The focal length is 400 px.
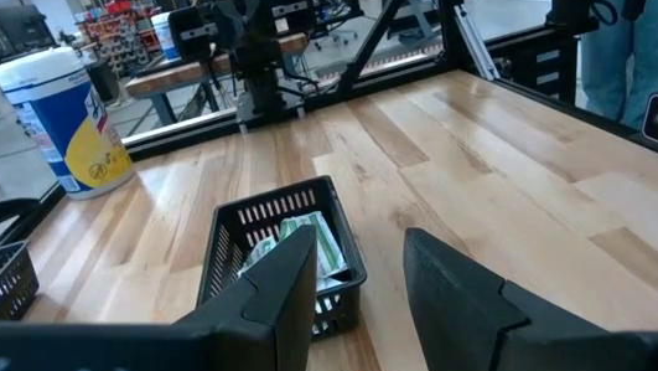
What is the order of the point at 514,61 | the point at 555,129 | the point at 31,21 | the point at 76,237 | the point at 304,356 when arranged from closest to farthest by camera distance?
the point at 304,356, the point at 555,129, the point at 76,237, the point at 514,61, the point at 31,21

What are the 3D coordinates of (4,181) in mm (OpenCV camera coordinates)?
(-2809, -32, 3456)

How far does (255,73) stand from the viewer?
27.30 inches

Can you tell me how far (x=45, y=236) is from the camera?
1.791 ft

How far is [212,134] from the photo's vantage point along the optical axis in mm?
733

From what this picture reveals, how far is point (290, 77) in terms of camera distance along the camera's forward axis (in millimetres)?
741

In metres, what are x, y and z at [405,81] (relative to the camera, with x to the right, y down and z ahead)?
(0.141, -0.191, 0.732)

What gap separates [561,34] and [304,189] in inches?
25.12

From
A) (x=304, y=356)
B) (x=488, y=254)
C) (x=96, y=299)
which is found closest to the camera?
(x=304, y=356)

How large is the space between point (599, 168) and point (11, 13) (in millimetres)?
4971

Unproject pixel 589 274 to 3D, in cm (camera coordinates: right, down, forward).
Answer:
(17.4, 6.0, 26.5)

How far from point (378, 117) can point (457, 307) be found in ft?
1.860

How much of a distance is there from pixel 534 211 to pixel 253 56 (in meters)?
0.504

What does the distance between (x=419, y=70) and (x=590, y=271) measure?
0.530 meters

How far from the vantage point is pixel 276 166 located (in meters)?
0.555

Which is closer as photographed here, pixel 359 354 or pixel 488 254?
pixel 359 354

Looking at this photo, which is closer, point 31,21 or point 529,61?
point 529,61

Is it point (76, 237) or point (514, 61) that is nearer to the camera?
point (76, 237)

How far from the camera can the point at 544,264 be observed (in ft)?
0.928

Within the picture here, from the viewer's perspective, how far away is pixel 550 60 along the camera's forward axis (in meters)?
0.738

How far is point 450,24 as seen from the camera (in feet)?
2.325

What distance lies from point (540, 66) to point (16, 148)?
4.779m

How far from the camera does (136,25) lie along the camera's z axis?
380.2cm
